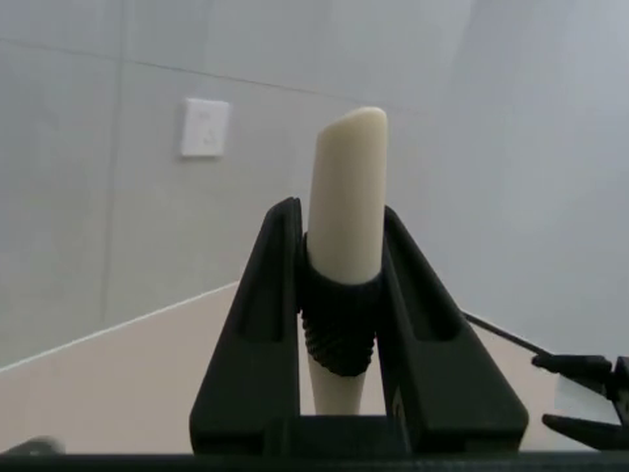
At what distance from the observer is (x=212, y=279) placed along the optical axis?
74.5 cm

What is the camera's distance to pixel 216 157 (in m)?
0.645

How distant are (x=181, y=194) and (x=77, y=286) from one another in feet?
0.606

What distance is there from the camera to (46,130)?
17.05 inches

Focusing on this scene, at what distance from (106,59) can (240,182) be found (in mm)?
291

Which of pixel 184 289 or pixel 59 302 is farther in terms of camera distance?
pixel 184 289

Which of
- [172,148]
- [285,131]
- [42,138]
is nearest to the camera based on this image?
[42,138]

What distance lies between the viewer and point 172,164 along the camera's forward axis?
0.583 m

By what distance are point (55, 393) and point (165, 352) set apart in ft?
0.523

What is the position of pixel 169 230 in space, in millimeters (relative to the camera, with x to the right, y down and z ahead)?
(-214, -9, 626)

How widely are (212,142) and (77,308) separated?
292mm

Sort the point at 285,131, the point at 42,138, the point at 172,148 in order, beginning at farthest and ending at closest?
the point at 285,131 → the point at 172,148 → the point at 42,138

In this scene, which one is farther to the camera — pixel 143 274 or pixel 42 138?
pixel 143 274

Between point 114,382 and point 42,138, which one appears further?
point 114,382

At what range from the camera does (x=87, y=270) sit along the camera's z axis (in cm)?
53.7

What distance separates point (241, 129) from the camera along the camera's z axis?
663 mm

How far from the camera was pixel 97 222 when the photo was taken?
0.523 metres

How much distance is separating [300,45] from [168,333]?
1.681ft

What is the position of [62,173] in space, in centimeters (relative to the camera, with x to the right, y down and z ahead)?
(-27.9, -6.9, 46.3)

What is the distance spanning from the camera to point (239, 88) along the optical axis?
2.062 feet

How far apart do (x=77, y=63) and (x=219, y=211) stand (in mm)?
309

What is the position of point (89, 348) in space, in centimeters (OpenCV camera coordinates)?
(-31.4, 15.7, 58.4)

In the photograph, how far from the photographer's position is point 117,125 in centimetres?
49.6
